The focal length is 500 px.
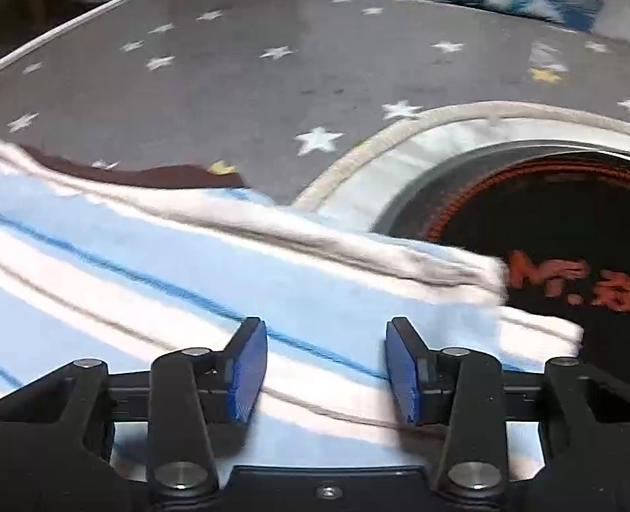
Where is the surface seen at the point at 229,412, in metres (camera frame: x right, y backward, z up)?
(-0.018, -0.099, -0.032)

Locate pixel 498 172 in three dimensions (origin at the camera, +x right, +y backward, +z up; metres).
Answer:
(0.100, -0.257, 0.045)

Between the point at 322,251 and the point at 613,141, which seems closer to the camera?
the point at 322,251

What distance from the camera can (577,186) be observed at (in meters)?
0.24

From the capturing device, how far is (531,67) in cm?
34.8

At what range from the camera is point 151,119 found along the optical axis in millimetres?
319

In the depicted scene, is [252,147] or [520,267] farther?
[252,147]

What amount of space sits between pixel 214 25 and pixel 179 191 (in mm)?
299

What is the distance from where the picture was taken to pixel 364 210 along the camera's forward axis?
0.776 feet

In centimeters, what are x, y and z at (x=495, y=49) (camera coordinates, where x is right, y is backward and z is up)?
(15.2, -37.6, 17.2)

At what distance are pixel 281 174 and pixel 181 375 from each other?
18.8cm

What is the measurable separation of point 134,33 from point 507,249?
43.1cm

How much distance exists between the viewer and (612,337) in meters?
0.18

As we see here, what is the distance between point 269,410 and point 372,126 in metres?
0.20

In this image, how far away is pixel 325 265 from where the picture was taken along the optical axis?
0.19m

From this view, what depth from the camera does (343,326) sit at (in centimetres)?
17.4

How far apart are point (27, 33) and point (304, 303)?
131.09 inches

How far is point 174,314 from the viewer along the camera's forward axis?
0.621 ft

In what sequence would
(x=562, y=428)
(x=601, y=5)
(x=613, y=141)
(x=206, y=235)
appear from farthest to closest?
(x=601, y=5)
(x=613, y=141)
(x=206, y=235)
(x=562, y=428)

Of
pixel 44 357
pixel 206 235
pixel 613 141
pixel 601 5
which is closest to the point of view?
pixel 44 357

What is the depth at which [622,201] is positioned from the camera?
0.23 meters

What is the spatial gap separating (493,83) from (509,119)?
5.4 cm

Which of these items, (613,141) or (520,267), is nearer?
(520,267)
